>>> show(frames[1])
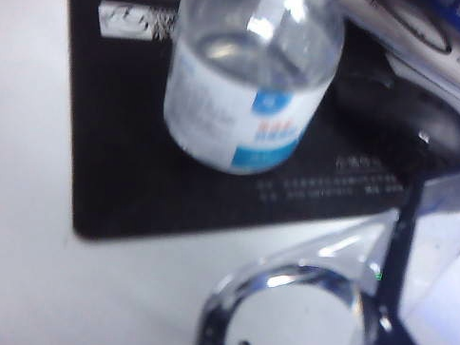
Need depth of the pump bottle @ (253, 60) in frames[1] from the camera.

7.3 inches

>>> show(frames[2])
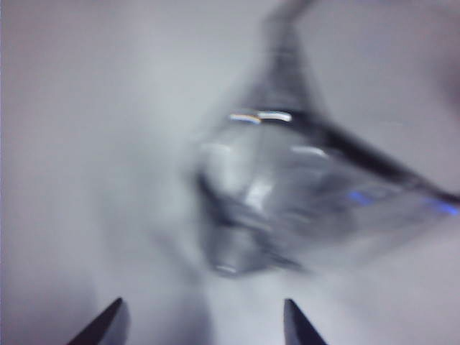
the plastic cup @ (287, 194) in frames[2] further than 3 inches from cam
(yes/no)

Yes

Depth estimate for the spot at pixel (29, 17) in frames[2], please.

8.2 inches

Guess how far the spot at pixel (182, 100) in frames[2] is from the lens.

7.8 inches

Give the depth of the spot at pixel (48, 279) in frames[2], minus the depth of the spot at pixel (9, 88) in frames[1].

-4.2 inches

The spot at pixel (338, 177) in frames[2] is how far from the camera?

7.5 inches

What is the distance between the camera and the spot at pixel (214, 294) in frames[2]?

5.9 inches

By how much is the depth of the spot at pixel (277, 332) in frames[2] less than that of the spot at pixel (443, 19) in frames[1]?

7.6 inches

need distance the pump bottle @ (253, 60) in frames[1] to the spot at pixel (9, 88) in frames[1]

5.6 inches

